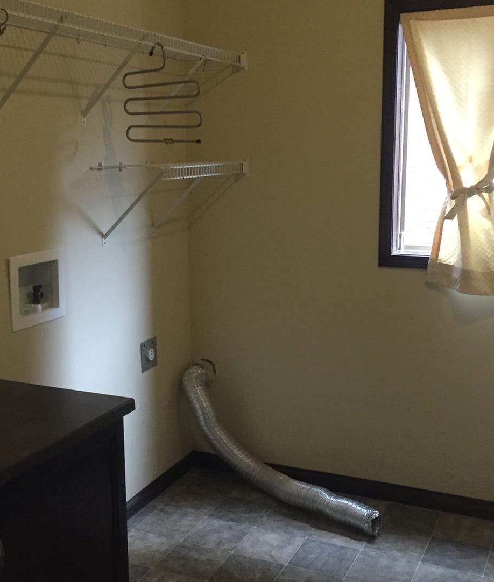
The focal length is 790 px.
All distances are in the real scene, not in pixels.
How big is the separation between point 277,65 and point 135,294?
1.08 metres

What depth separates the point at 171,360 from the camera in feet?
11.2

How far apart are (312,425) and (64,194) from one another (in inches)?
58.4

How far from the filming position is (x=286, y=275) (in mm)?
3324

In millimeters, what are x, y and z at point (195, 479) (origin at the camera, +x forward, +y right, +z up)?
(3508, -232, -852)

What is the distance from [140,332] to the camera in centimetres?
315

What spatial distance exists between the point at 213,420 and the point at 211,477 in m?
0.34

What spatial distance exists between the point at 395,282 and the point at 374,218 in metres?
0.27

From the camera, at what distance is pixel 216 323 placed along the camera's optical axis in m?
3.51

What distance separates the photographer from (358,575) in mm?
2709

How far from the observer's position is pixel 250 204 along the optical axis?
132 inches

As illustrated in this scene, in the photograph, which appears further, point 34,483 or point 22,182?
point 22,182

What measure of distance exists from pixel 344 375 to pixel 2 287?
1.52 meters

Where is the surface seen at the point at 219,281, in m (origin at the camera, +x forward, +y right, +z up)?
(3.47, -0.12, 0.04)

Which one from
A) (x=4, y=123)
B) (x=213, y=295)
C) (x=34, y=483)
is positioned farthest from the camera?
(x=213, y=295)

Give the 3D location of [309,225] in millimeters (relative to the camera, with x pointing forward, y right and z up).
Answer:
(3250, 257, 270)

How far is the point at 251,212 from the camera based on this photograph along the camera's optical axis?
3.35 m

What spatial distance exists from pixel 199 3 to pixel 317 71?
1.97ft

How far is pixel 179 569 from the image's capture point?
9.00 ft

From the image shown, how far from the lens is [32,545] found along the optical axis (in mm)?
1640

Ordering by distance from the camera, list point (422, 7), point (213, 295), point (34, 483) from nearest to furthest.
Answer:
1. point (34, 483)
2. point (422, 7)
3. point (213, 295)

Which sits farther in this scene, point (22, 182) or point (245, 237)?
point (245, 237)

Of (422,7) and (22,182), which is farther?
(422,7)
